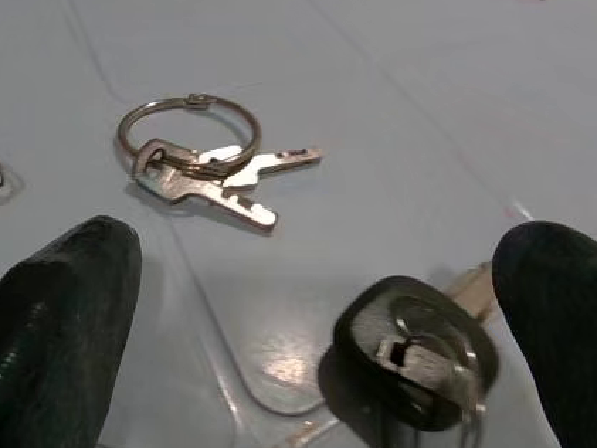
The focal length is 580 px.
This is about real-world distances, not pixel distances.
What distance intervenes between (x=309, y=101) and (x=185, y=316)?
3.85 inches

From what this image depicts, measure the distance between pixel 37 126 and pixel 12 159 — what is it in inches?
0.61

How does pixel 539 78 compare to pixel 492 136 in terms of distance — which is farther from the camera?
pixel 539 78

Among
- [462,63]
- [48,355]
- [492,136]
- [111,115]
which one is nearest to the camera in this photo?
[48,355]

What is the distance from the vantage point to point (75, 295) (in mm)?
72

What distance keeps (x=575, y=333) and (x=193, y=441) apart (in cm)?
6.6

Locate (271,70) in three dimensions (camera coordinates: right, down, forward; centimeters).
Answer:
(-1.0, -5.5, 20.1)

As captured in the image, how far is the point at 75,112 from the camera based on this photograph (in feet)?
0.530

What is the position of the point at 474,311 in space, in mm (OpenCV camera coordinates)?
(39, 19, 126)

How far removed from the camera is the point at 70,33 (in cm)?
19.4

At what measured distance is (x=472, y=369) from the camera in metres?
0.108

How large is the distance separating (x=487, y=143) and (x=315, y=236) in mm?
84

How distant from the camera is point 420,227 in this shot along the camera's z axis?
15.4cm

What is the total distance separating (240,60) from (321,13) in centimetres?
6.9

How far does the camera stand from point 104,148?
0.501ft

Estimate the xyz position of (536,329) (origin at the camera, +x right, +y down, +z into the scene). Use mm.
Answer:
(38, 17, 91)

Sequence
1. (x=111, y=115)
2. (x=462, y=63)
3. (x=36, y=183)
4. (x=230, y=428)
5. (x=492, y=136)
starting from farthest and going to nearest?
(x=462, y=63)
(x=492, y=136)
(x=111, y=115)
(x=36, y=183)
(x=230, y=428)

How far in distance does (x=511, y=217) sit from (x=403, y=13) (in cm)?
14.5

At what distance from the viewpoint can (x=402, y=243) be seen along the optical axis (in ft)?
0.484

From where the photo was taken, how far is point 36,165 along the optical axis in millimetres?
142

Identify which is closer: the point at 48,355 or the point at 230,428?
the point at 48,355

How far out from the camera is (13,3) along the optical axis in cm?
20.4

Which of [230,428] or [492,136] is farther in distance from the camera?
[492,136]
